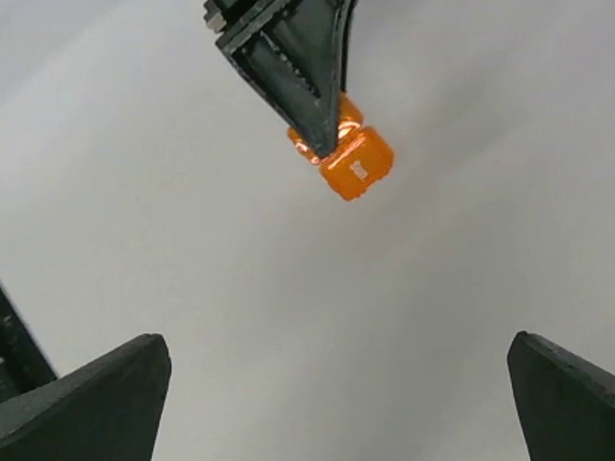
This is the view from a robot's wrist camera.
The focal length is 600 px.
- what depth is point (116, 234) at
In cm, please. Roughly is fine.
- 48cm
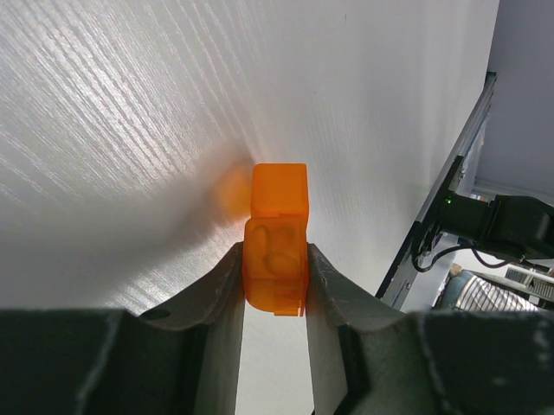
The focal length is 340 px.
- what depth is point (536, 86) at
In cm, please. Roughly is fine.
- 62cm
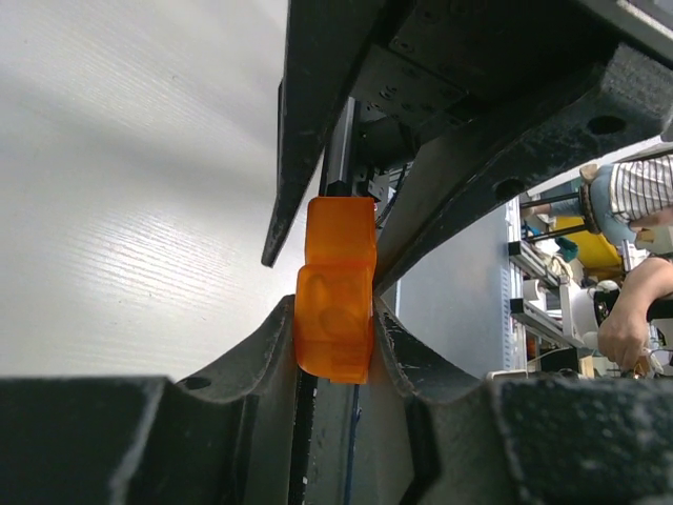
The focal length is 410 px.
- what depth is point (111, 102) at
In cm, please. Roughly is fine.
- 30cm
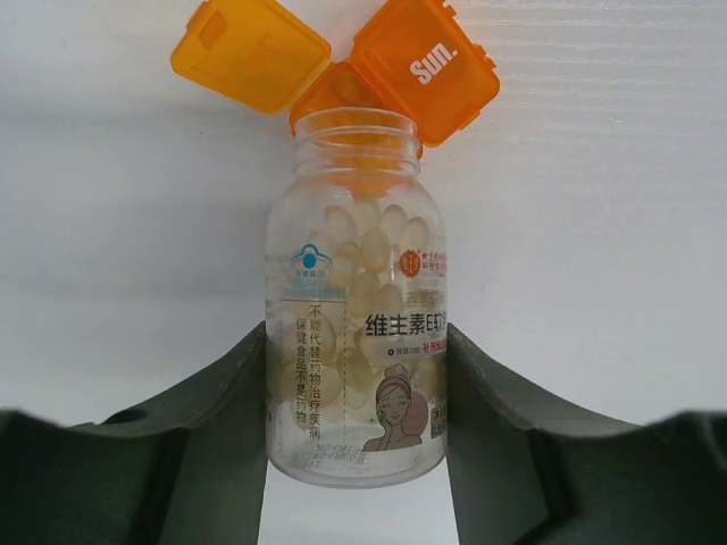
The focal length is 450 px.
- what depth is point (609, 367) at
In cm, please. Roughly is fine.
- 21cm
